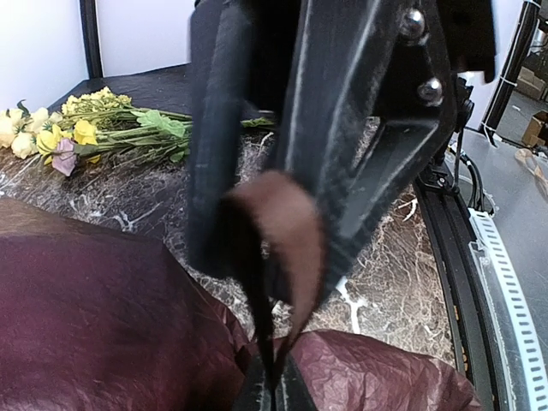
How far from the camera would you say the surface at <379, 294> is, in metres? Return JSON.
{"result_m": 0.249}

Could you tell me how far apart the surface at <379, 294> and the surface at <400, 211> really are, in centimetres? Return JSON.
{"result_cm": 13.0}

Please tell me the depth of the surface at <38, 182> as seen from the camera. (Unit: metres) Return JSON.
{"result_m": 0.321}

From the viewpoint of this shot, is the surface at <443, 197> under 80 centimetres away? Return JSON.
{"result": true}

